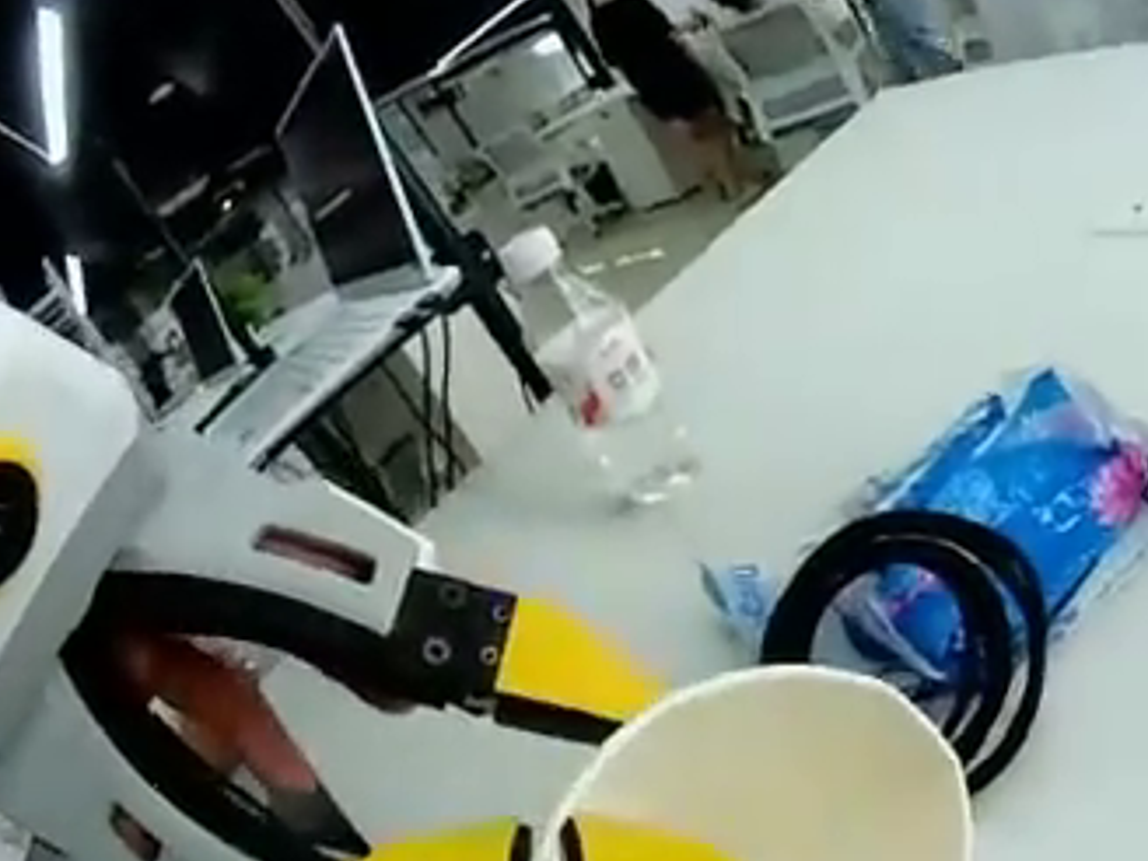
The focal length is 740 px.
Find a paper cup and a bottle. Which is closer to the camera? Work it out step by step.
Paper cup: at (806, 771), depth ~ 10.9 cm
Bottle: at (586, 341), depth ~ 39.8 cm
Comparison: 10.9 < 39.8
Answer: paper cup
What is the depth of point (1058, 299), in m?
0.366
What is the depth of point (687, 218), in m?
3.858
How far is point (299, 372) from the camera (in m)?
0.700
